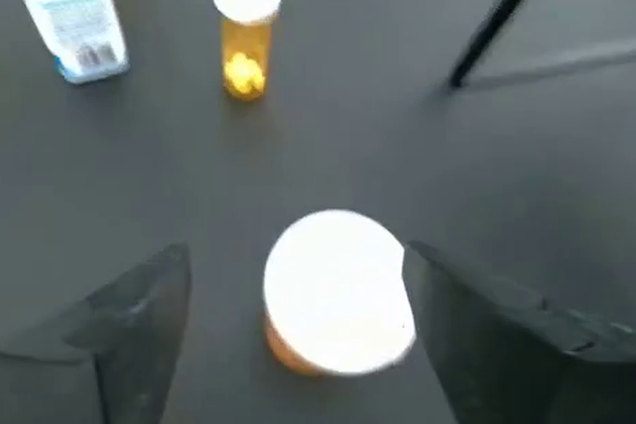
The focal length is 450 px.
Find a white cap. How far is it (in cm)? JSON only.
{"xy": [335, 291], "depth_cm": 12.5}
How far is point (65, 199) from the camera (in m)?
0.21
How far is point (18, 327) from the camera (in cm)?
18.1
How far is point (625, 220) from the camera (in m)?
0.22
